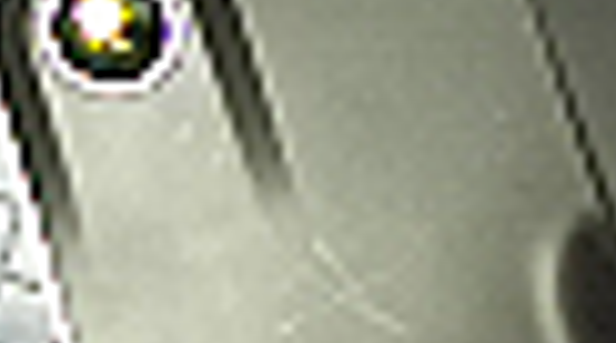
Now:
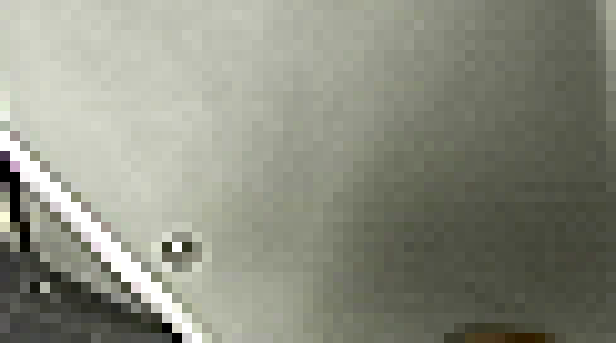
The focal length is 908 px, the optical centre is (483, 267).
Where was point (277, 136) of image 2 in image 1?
out of view
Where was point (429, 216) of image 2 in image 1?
out of view
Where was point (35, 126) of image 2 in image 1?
out of view
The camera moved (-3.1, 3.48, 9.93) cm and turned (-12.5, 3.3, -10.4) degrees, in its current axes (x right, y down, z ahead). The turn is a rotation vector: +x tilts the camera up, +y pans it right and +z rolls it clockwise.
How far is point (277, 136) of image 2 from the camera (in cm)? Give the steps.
Same point in image 1: out of view, so can't triangulate
Depth ≈ 28.0 cm
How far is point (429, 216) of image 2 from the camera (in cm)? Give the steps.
Same point in image 1: out of view, so can't triangulate
Depth ≈ 29.3 cm
